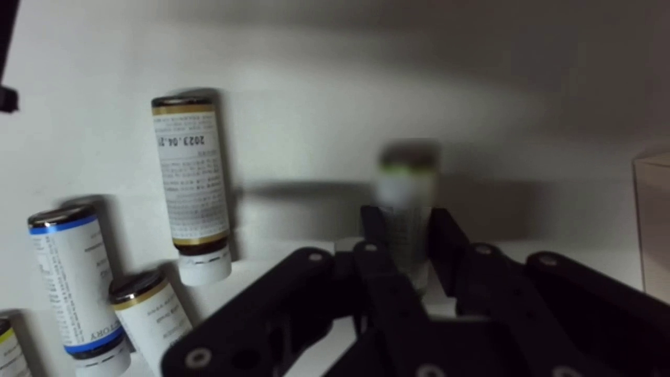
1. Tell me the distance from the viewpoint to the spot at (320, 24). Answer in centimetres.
around 16.3 centimeters
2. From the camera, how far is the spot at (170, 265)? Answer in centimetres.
around 18.1 centimeters
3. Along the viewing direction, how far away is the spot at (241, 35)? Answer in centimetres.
around 16.2 centimeters
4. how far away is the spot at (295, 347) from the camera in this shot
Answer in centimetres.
around 11.1 centimeters
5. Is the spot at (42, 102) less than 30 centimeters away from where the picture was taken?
yes
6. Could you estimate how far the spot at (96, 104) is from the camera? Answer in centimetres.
around 16.5 centimeters
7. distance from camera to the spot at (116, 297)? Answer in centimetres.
around 16.4 centimeters
